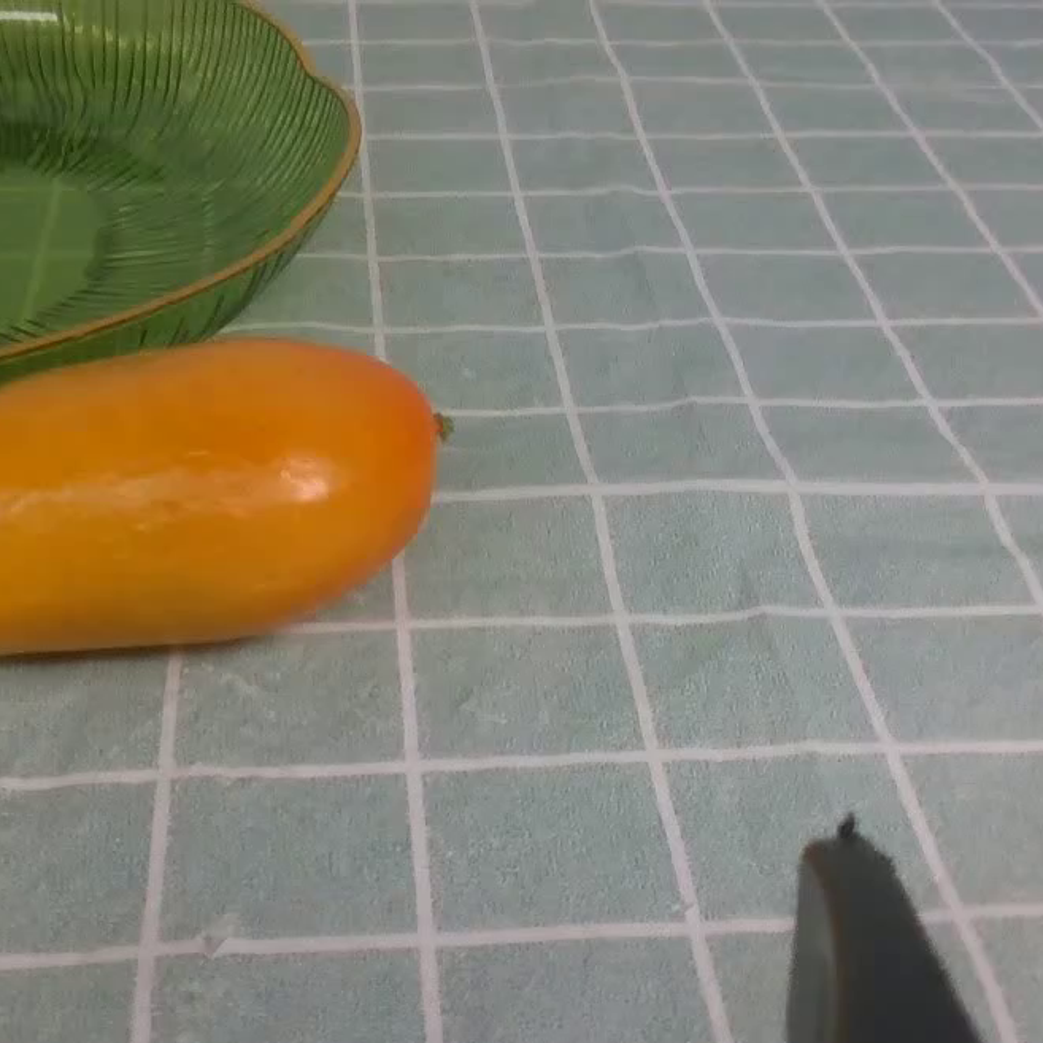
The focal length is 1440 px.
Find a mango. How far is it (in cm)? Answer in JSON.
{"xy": [153, 497], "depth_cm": 26.3}
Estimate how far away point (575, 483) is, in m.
0.345
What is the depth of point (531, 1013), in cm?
24.0
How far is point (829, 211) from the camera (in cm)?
44.9
